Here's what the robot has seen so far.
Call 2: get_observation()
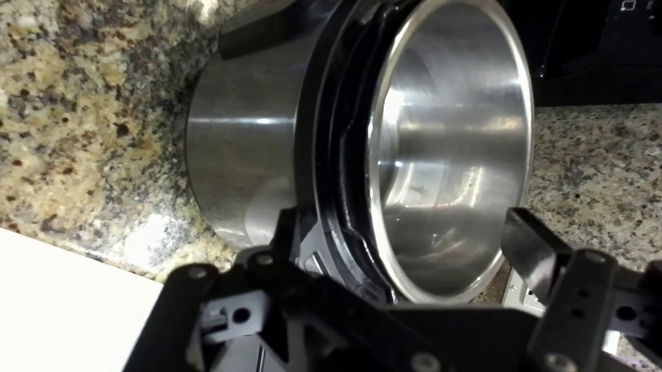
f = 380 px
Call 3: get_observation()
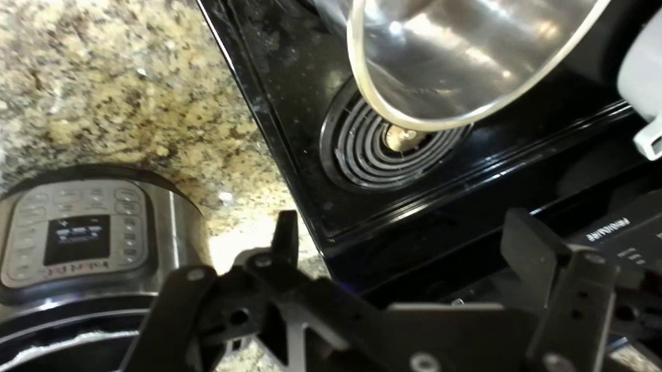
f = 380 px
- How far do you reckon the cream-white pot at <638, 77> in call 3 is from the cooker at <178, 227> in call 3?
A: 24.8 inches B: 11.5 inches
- A: 24.8 inches
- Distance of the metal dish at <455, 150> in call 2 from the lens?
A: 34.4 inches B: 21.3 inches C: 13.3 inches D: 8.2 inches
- C: 13.3 inches
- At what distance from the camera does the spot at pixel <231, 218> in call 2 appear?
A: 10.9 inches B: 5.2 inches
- A: 10.9 inches
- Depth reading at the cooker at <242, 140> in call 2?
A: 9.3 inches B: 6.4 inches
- A: 9.3 inches
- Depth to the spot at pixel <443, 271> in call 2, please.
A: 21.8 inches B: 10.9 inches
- B: 10.9 inches
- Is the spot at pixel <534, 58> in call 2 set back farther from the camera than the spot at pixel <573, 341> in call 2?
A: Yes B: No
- A: Yes
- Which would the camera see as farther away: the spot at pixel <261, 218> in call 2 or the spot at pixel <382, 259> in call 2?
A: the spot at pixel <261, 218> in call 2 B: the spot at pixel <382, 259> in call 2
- A: the spot at pixel <261, 218> in call 2
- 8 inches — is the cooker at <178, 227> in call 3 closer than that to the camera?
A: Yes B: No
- B: No
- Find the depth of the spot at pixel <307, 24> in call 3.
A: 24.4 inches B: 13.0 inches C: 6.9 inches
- B: 13.0 inches
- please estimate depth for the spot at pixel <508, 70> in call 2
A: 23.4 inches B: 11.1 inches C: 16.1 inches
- B: 11.1 inches
